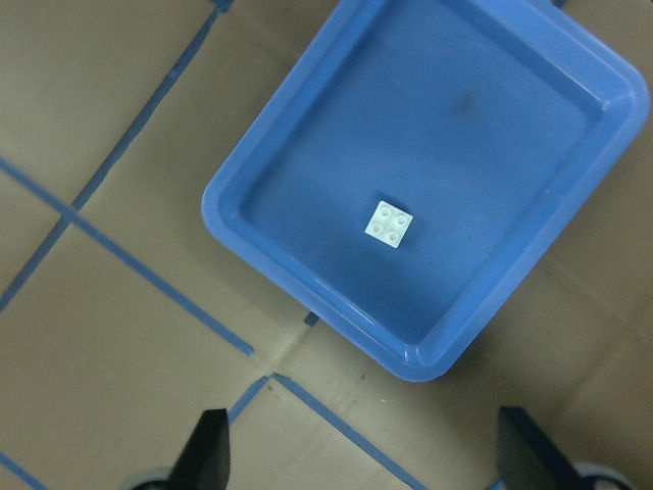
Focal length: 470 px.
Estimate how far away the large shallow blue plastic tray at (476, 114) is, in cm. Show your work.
Real size: about 26.3 cm
Edges: (302, 58), (548, 246)
Size in pixels = sqrt((548 - 302)^2 + (246 - 58)^2) = 310 px
Distance = focal length * real size / size in pixels = 470 * 26.3 / 310 = 39.9 cm
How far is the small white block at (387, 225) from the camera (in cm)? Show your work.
Real size: about 3.2 cm
Edges: (380, 240), (397, 208)
Size in pixels = sqrt((397 - 380)^2 + (240 - 208)^2) = 36 px
Distance = focal length * real size / size in pixels = 470 * 3.2 / 36 = 41.8 cm
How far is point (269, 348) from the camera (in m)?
0.448
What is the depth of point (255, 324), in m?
0.447
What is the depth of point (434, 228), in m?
0.436
